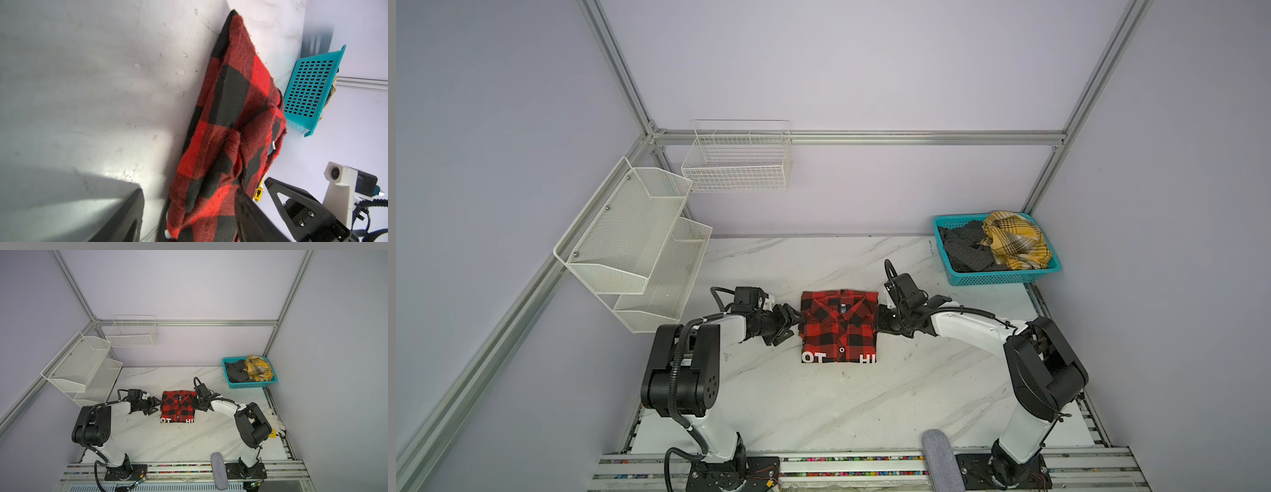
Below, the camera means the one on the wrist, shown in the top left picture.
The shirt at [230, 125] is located 0.06 meters from the end effector's fingertips.
